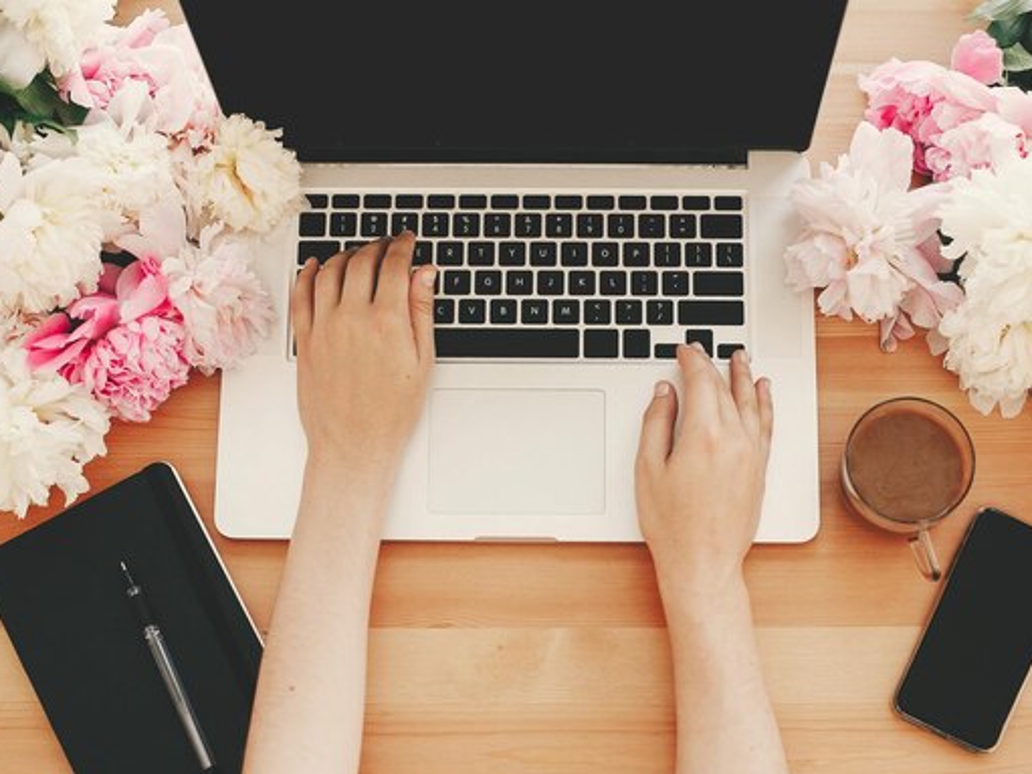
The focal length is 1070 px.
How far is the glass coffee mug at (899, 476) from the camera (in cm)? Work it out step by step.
Edge pixels: (891, 398), (937, 580)
Real span parallel to the image plane ~ 14.1 cm
Span in the image = sqrt((937 - 891)**2 + (580 - 398)**2) = 188 px
Distance from the camera = focal length * real span / span in the image = 1070 * 14.1 / 188 = 80.2 cm
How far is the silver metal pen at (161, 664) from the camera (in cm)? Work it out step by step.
Edge pixels: (121, 560), (208, 770)
Real span parallel to the image plane ~ 17.1 cm
Span in the image = sqrt((208 - 121)**2 + (770 - 560)**2) = 227 px
Distance from the camera = focal length * real span / span in the image = 1070 * 17.1 / 227 = 80.6 cm
